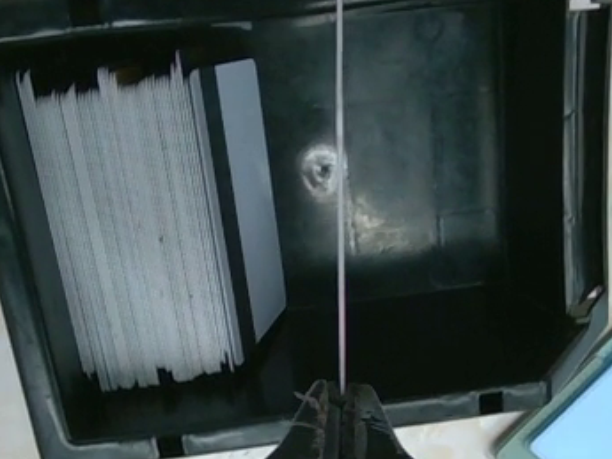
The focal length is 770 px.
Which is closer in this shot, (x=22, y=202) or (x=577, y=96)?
(x=22, y=202)

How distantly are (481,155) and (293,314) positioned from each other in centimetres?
8.6

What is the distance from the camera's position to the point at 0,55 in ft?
0.616

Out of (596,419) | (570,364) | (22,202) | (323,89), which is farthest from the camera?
(596,419)

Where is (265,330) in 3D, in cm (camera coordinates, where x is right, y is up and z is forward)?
(-1.3, -3.3, 25.0)

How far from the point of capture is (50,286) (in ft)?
0.690

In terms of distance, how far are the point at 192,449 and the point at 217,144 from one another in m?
0.084

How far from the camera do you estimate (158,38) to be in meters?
0.196

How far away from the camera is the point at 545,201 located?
24.2cm

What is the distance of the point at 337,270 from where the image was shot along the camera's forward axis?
0.273m

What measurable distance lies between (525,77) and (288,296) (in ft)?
0.358

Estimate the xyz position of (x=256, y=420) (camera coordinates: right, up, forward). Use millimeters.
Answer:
(-13, -52, 207)

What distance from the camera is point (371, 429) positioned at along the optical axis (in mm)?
116

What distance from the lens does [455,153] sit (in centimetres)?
26.6

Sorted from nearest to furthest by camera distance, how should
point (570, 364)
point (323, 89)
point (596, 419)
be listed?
point (570, 364), point (323, 89), point (596, 419)

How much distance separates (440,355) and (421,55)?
0.324ft

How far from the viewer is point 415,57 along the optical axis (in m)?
0.257

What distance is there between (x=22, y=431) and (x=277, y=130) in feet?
0.483

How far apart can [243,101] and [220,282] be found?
2.32 inches

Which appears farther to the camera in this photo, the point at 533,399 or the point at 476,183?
the point at 476,183

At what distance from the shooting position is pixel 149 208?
212mm

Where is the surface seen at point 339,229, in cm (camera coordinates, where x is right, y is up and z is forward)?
(1.2, 0.0, 27.1)

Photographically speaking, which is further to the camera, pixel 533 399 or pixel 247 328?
pixel 247 328
